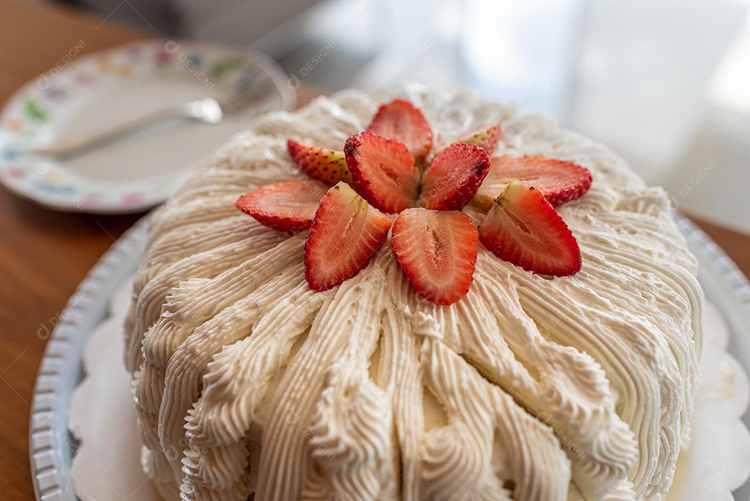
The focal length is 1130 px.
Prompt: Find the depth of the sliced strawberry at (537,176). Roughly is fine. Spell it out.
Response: Nineteen inches.

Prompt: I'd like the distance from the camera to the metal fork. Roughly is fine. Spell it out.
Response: Twenty-seven inches.

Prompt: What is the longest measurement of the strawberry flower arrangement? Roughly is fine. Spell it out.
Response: Six inches.

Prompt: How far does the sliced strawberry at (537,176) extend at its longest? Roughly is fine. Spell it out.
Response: Two inches.

